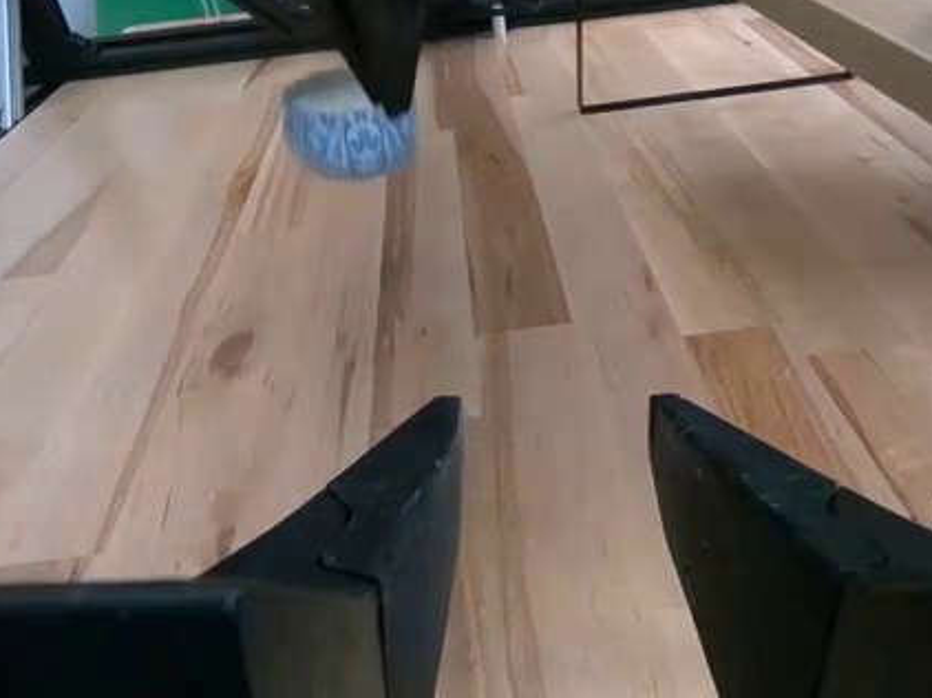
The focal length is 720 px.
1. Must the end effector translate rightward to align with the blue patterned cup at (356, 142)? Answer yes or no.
no
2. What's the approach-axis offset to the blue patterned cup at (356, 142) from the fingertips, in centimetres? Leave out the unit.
22.4
